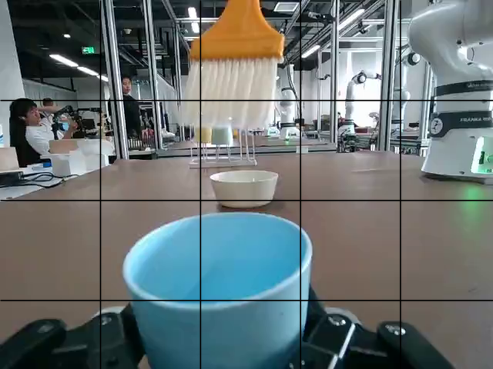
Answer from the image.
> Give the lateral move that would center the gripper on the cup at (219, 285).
Left: 0.5 centimetres.
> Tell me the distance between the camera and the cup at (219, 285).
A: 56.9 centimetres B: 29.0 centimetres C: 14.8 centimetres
C
